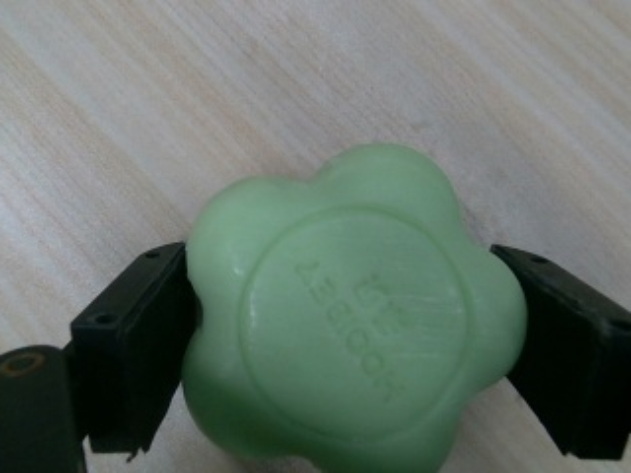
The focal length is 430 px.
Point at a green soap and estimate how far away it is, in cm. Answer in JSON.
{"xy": [361, 330], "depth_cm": 6.5}
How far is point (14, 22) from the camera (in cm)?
10.6
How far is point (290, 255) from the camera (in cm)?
6.7
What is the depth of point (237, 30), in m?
0.11
